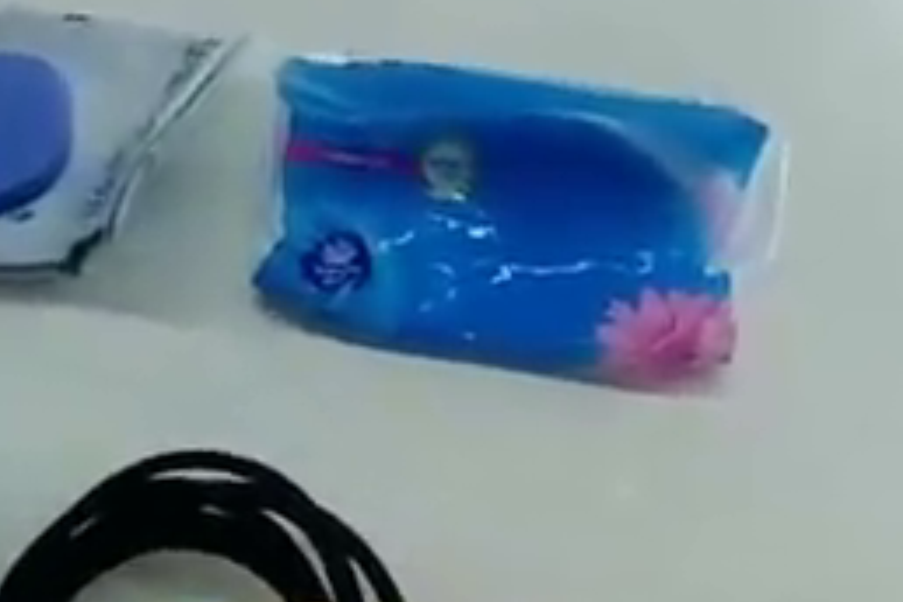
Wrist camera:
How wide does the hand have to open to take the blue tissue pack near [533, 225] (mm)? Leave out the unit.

76

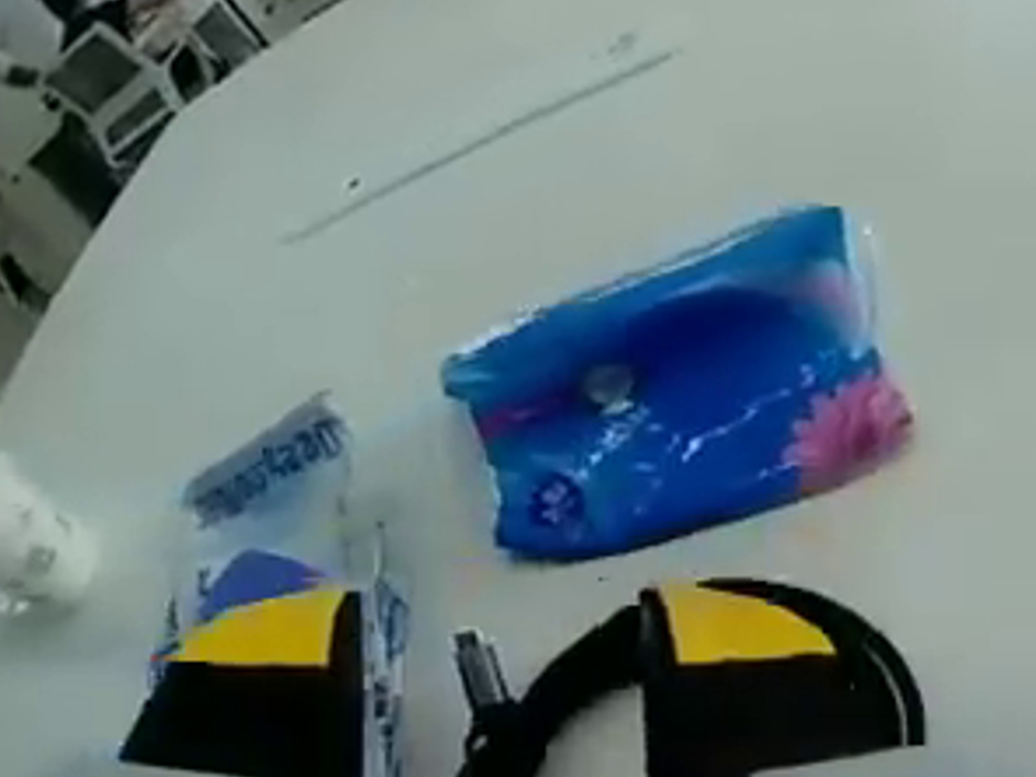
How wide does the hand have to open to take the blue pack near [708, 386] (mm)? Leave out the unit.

78

